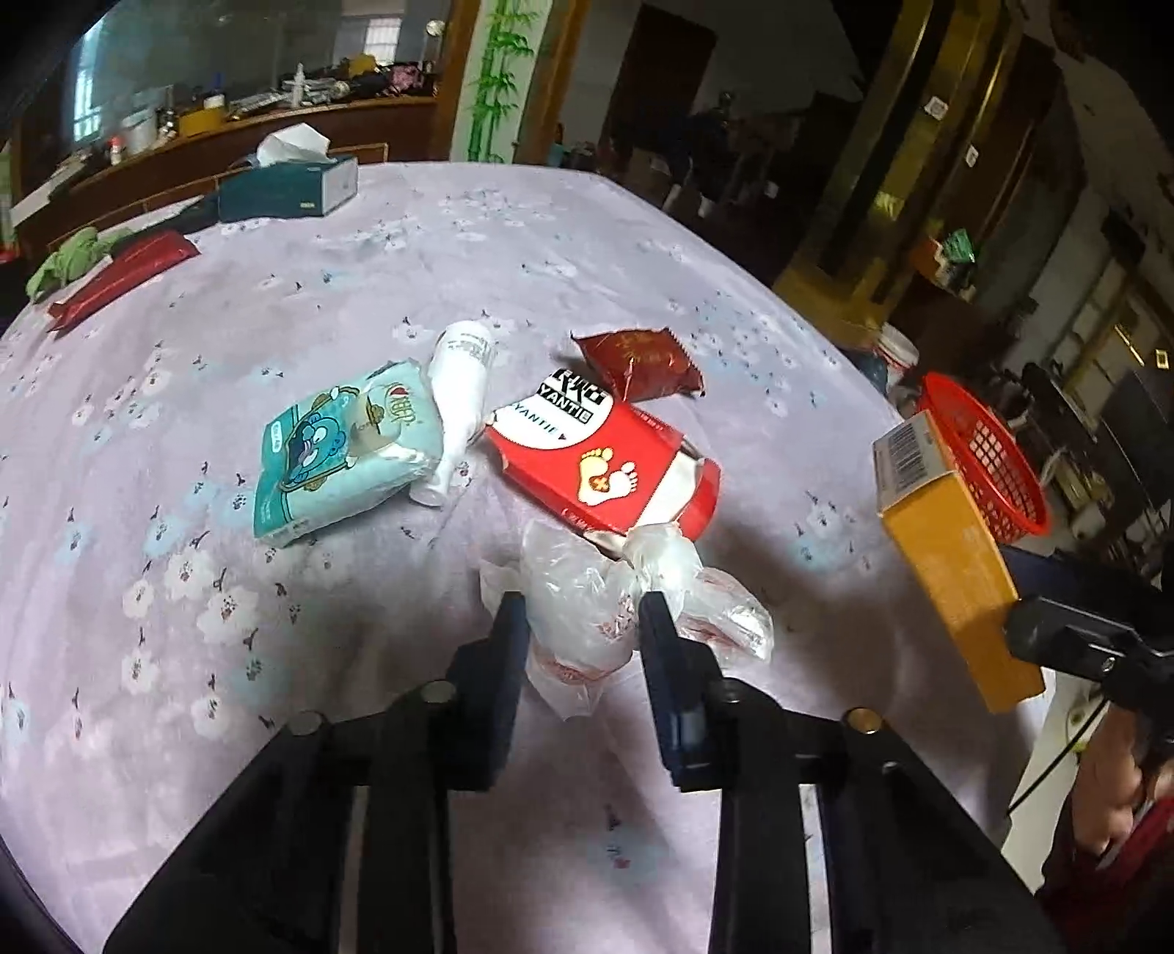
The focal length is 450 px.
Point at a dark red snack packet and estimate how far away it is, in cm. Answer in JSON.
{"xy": [639, 364], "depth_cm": 21.7}
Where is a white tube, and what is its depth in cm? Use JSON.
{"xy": [459, 397], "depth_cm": 17.8}
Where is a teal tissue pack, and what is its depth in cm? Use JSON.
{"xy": [345, 448], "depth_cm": 13.4}
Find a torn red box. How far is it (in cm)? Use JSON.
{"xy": [602, 463], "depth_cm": 17.3}
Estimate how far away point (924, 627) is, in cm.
18.4
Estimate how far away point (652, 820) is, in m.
0.113
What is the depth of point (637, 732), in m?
0.132
